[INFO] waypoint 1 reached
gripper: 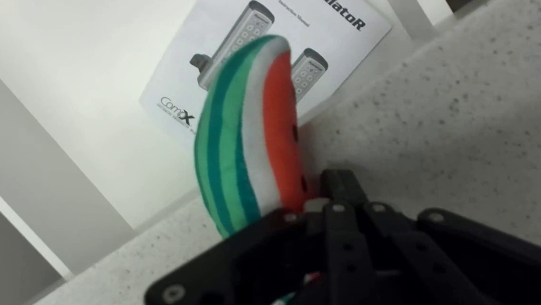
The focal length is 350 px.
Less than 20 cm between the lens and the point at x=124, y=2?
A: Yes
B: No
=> B
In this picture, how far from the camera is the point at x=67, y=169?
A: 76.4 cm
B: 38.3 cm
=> B
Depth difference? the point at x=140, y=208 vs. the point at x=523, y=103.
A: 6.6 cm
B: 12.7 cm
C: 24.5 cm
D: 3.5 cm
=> C
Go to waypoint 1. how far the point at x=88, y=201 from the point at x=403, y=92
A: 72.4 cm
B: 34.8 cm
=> B
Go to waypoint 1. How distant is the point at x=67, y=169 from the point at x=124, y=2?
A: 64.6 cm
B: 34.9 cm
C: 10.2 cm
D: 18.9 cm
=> D
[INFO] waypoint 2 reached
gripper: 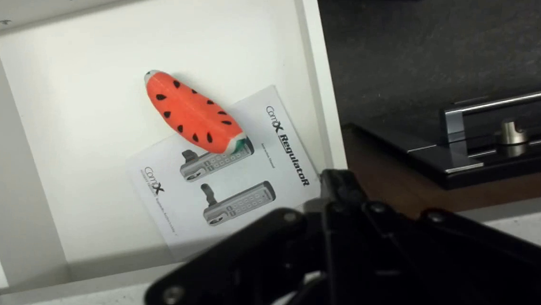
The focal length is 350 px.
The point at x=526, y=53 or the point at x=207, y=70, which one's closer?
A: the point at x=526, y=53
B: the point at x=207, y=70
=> B
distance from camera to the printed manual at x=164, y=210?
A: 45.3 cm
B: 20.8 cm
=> A
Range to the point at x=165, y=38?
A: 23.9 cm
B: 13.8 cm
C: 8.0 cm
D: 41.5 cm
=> D
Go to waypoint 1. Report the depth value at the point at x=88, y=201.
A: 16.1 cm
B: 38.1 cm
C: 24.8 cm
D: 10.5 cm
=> B
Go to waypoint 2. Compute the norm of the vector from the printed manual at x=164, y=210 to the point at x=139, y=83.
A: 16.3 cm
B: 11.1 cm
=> A
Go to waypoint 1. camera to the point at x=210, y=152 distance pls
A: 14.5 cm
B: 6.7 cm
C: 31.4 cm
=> A
